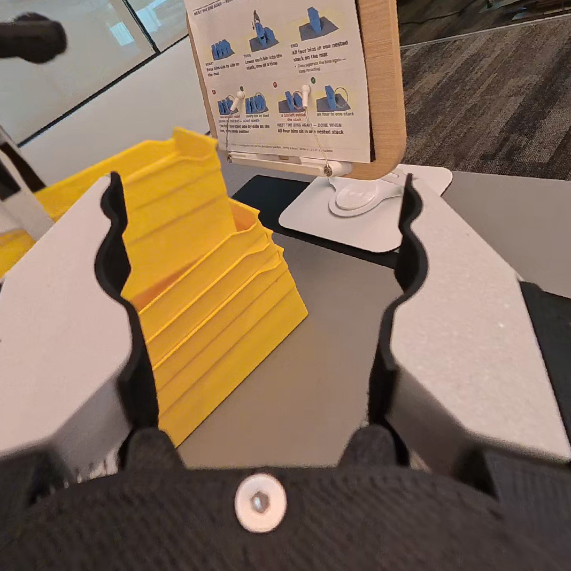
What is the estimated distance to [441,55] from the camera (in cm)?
252.5

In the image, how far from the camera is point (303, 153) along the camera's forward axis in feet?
1.538

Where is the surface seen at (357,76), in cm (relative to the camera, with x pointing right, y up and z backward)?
(6.7, 19.6, -37.2)

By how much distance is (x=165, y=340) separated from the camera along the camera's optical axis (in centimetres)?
41.2

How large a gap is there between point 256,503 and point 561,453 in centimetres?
4.2

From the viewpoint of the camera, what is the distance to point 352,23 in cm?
34.5

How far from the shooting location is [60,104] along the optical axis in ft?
8.816

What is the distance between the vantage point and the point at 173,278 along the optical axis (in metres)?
0.402

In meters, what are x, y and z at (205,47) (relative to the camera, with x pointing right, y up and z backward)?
(-0.108, 0.321, -0.521)

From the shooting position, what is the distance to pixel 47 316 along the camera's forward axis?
0.080m

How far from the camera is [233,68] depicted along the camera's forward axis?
49.7cm

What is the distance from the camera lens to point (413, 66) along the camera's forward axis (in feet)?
8.514

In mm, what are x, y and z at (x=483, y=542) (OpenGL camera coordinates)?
(21, -27, -54)
